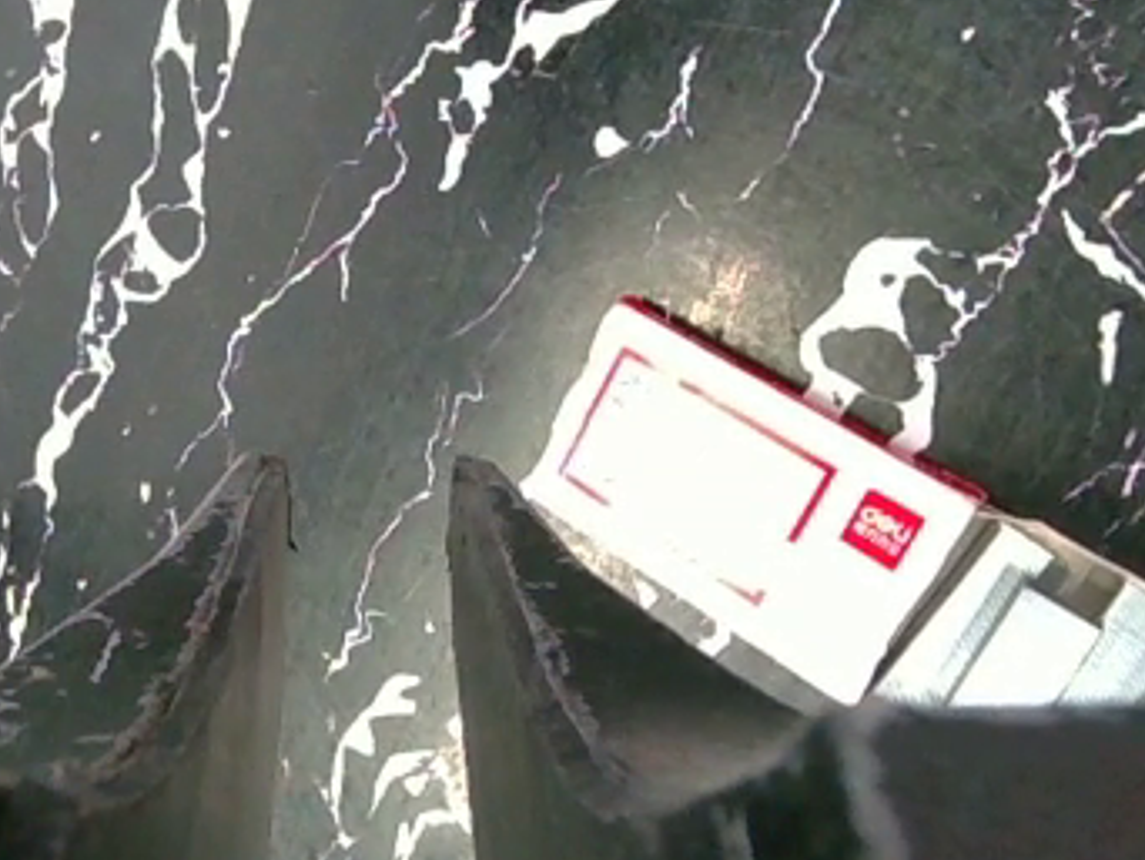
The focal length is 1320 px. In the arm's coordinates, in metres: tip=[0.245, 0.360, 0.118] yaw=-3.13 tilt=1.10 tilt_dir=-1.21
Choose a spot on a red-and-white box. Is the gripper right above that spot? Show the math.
Red-and-white box: pixel (765, 513)
Spot straight below the gripper: (672, 494)
Offset right in the picture ≈ 0.016 m
Offset up in the picture ≈ -0.003 m
Picture right, in the arm's axes = (cos(yaw), sin(yaw)) = (cos(-3.13), sin(-3.13)) = (-1.000, -0.012)
Picture up, in the arm's axes = (-sin(yaw), cos(yaw)) = (0.012, -1.000)
Move = offset right × picture right + offset up × picture up = 0.016 × (-1.000, -0.012) + (-0.003) × (0.012, -1.000) = (-0.016, 0.003) m
New position = tip + move = (0.245, 0.360) + (-0.016, 0.003) = (0.229, 0.363) m
Length of the move = √((-0.016)² + 0.003²) = 0.016 m
Lined up (within 0.02 m)? 0.016 < 0.02, so yes
